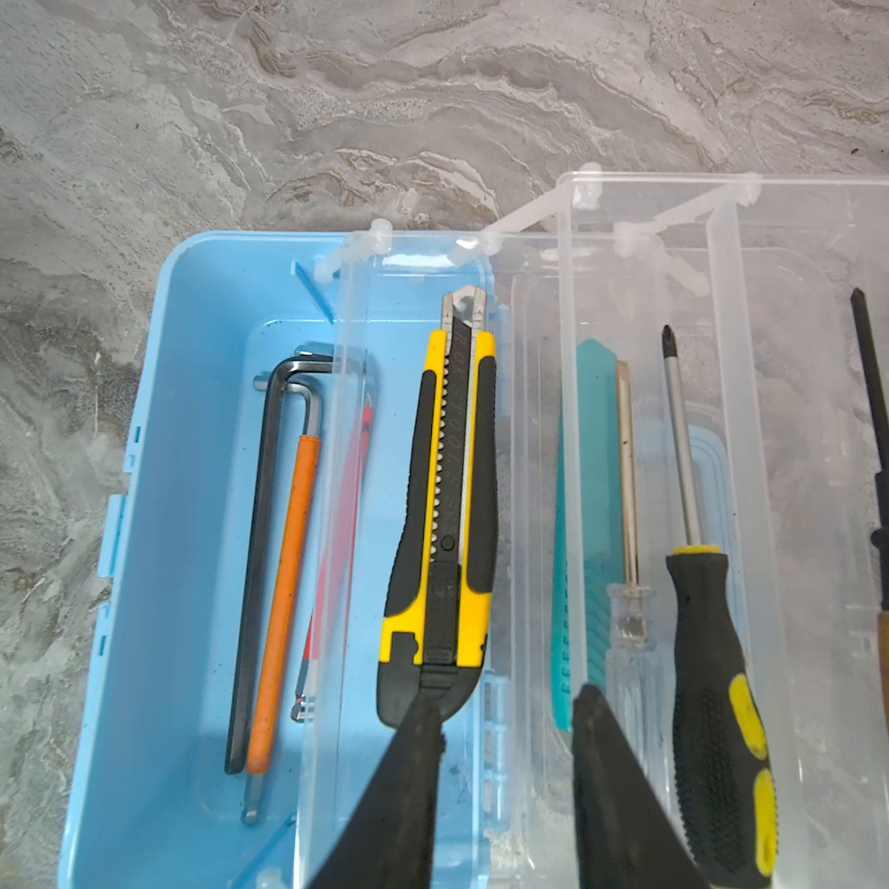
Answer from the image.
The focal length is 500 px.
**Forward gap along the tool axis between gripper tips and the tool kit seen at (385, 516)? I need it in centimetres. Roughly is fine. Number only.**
17

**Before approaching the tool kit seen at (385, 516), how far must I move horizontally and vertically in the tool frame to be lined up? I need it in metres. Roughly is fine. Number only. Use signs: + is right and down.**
[-0.06, 0.07]

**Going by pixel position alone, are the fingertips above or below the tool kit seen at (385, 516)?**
below

